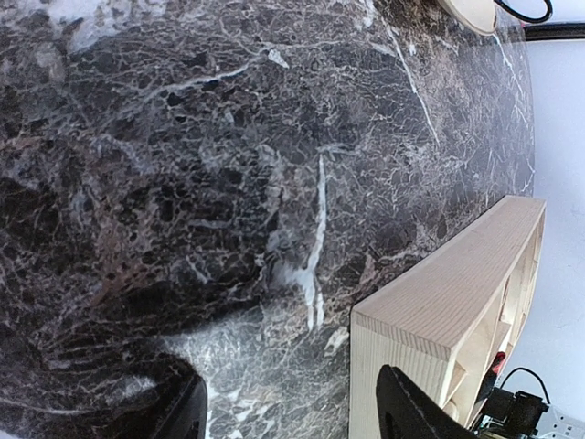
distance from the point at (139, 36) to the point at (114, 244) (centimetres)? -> 5.8
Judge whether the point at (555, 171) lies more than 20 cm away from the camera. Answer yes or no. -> yes
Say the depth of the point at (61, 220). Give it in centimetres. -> 6.5
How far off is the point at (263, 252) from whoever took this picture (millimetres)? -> 106
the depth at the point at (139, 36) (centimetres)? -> 7.0
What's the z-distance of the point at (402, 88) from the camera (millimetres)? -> 147
